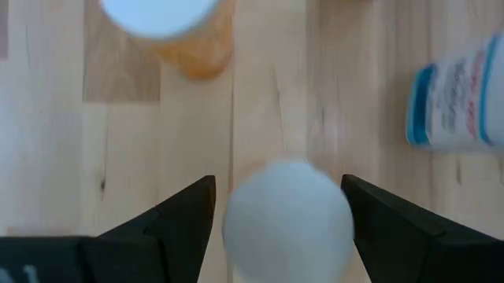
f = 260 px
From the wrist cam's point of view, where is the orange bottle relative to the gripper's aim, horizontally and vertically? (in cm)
left by 3, then up by 6
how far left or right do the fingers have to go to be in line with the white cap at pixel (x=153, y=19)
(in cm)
left by 4
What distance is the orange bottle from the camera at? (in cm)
8
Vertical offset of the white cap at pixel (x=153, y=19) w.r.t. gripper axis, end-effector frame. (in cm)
up by 6
